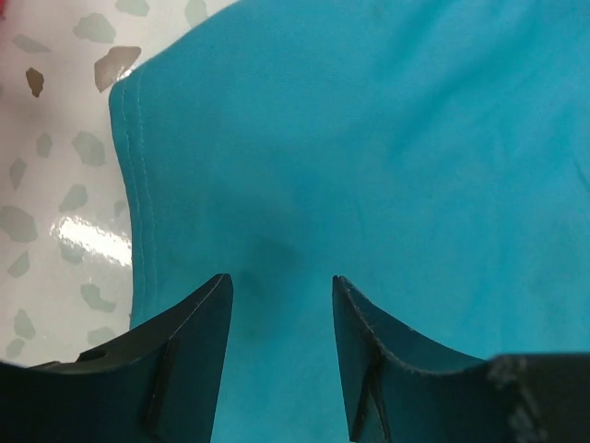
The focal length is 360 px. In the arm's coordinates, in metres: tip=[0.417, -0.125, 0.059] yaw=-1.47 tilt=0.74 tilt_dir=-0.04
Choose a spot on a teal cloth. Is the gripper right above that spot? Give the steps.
Teal cloth: pixel (394, 145)
Spot straight below the gripper: (273, 260)
Error right in the picture ≈ 0.065 m
Error up in the picture ≈ 0.063 m
Picture right, in the arm's axes = (cos(yaw), sin(yaw)) = (cos(-1.47), sin(-1.47)) = (0.101, -0.995)
Picture up, in the arm's axes = (-sin(yaw), cos(yaw)) = (0.995, 0.101)
Move = error right · picture right + error up · picture up = 0.065 · (0.101, -0.995) + 0.063 · (0.995, 0.101) = (0.069, -0.058) m
New position = tip + move = (0.417, -0.125) + (0.069, -0.058) = (0.486, -0.183) m
Distance to move = √(0.069² + (-0.058)²) = 0.090 m
Lined up (within 0.02 m)? 0.090 ≥ 0.02, so no
